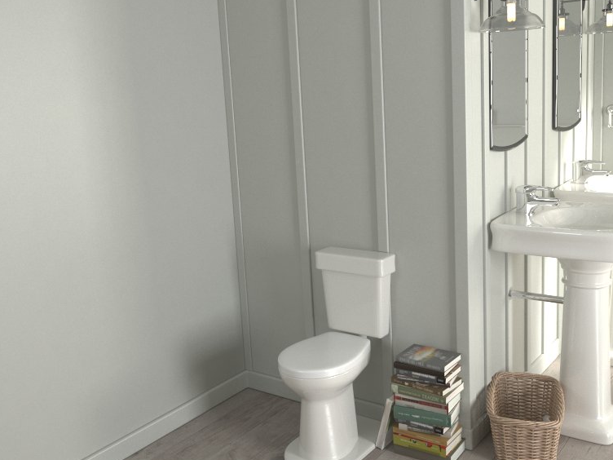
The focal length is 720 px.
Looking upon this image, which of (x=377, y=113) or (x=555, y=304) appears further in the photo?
(x=555, y=304)

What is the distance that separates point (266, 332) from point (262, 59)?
129cm

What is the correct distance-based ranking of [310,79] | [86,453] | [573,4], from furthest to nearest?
1. [573,4]
2. [310,79]
3. [86,453]

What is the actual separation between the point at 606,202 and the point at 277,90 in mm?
1604

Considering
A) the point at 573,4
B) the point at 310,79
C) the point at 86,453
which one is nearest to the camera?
the point at 86,453

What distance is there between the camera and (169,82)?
9.97 feet

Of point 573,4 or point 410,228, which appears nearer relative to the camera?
point 410,228

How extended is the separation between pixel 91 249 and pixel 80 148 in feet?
1.31

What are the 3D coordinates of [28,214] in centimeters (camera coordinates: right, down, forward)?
(-100, -6, 253)

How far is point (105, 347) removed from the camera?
2.87 metres

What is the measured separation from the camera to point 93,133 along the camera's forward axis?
8.97ft

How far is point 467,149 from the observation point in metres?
2.70

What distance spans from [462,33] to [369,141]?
1.87 feet

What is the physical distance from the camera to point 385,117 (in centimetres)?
287

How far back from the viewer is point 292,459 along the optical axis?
2902mm

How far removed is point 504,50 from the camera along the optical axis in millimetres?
2904

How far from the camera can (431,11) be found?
2.67m

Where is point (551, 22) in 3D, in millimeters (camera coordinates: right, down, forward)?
(1145, -971, 3404)

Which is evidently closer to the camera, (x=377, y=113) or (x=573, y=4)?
(x=377, y=113)

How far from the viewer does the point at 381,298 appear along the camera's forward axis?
9.66 ft

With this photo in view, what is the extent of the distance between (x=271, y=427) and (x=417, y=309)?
0.85 m

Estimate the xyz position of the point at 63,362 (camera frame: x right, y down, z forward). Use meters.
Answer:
(-0.92, 0.50, 2.72)

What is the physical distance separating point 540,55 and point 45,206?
2264 millimetres
